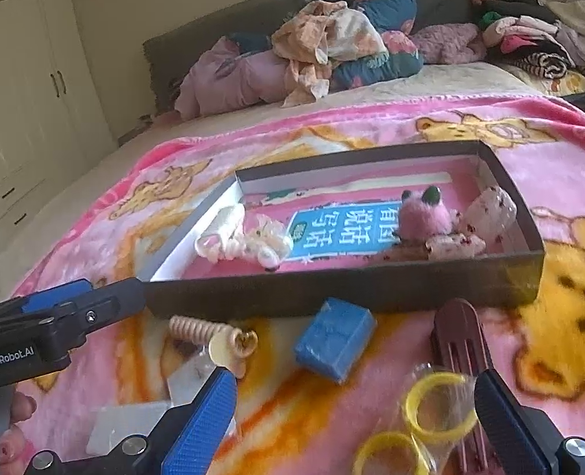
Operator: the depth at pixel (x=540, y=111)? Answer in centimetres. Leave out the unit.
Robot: 50.3
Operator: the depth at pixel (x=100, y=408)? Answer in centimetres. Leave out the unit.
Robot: 22.0
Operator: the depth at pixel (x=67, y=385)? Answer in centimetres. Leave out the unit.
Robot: 25.4
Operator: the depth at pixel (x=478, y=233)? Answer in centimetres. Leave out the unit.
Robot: 21.1
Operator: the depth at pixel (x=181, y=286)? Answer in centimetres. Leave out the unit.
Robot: 25.4
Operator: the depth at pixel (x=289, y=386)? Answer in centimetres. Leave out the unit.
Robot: 20.0
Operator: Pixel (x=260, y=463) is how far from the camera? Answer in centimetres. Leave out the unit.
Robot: 16.1
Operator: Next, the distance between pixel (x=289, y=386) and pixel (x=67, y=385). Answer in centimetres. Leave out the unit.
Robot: 21.7
